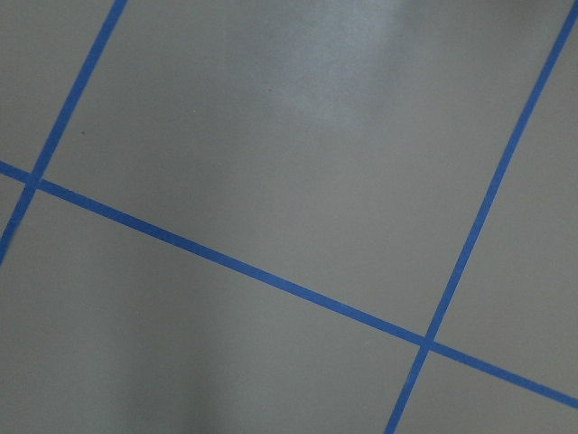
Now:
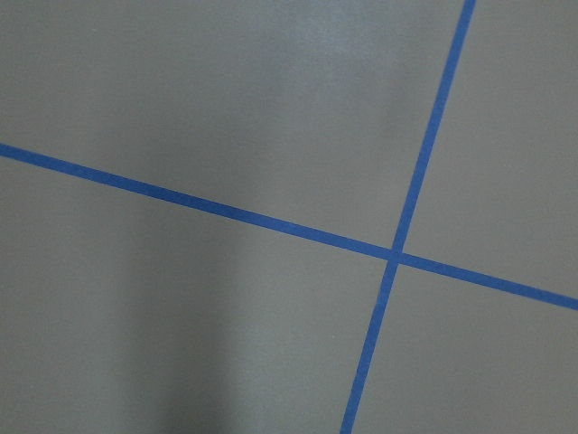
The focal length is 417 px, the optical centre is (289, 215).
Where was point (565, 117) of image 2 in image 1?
out of view
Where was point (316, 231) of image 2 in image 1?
[364, 315]
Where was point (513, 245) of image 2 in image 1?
[525, 346]
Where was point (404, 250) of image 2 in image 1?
[435, 339]
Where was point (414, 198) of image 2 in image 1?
[450, 296]
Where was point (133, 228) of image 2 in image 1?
[204, 292]
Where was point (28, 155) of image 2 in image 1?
[120, 215]
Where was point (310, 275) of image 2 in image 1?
[353, 352]
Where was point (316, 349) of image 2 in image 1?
[348, 418]
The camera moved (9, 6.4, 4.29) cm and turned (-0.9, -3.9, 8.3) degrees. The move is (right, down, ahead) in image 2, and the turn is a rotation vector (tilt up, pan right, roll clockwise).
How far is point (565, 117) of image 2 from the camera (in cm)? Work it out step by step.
Same point in image 1: out of view, so can't triangulate
Depth by eye ≈ 37.1 cm
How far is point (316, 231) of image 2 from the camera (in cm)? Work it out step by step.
Same point in image 1: (364, 315)
Lens distortion: small
Corrected for the turn = (364, 315) rotated by (0.9, 3.9, -8.3) degrees = (407, 296)
Parallax in x = 407 − 316 = 91 px
Pixels from centre = 407 − 289 = 118 px
Depth = (focal length × move right − pixels from centre × move ahead) ÷ parallax = (417 × 9 − 118 × 4.29) ÷ 91 = (3753 − 506.22) ÷ 91 = 3246.78 ÷ 91 = 35.7 cm
